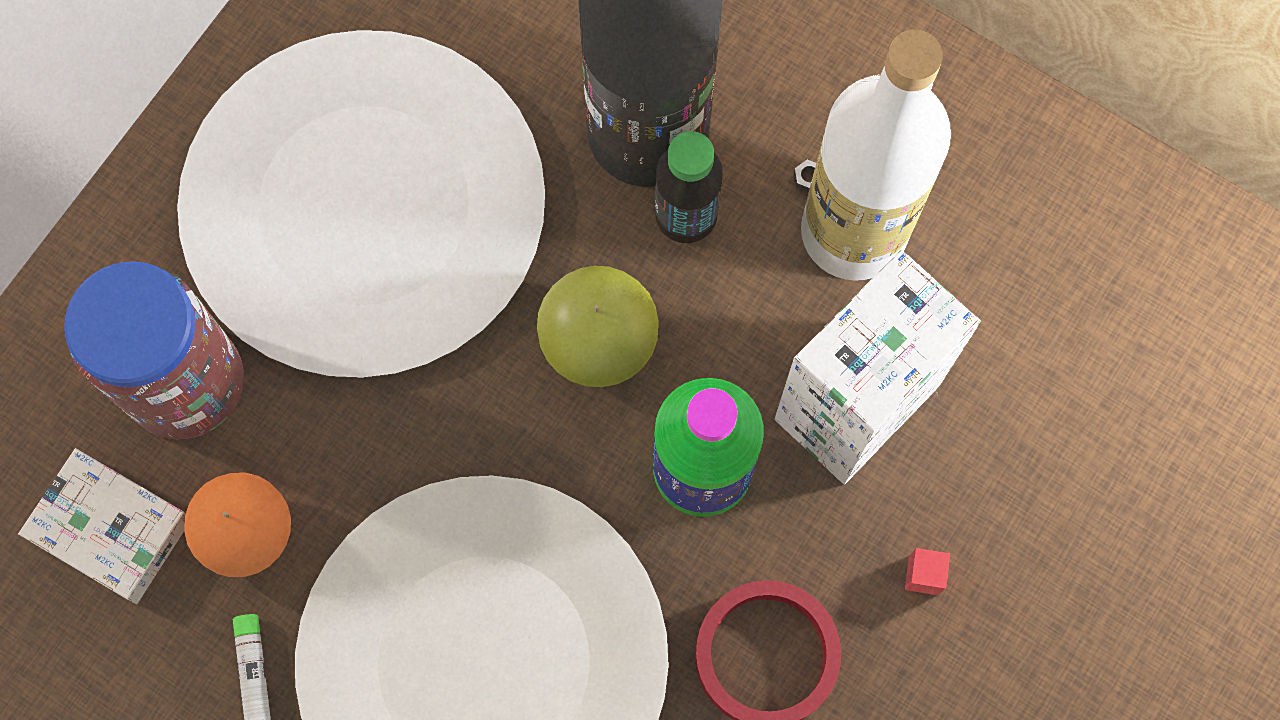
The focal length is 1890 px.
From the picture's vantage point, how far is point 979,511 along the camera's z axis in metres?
1.288

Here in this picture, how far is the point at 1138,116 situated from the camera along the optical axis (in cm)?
149.2

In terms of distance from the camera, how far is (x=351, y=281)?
1324 millimetres

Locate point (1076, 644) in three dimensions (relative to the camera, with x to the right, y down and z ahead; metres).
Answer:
(0.292, 0.191, 1.265)

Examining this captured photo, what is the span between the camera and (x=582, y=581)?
1.266 metres

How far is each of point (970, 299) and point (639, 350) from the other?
245mm

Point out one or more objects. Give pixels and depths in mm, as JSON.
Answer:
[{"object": "bottle", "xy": [706, 446], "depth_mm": 1153}]

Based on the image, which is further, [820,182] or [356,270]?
[356,270]

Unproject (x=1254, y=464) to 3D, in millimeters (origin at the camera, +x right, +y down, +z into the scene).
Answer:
(422, 72, 1296)

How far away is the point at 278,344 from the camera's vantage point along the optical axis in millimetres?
1303

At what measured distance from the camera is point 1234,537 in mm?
1283

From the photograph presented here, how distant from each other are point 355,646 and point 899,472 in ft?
1.266

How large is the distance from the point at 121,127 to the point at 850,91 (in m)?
1.140

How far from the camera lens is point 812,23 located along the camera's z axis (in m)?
1.379

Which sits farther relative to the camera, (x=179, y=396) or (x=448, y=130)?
(x=448, y=130)

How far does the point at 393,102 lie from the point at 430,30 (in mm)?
64

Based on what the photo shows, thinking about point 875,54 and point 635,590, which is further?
point 875,54

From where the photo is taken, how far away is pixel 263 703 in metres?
1.239
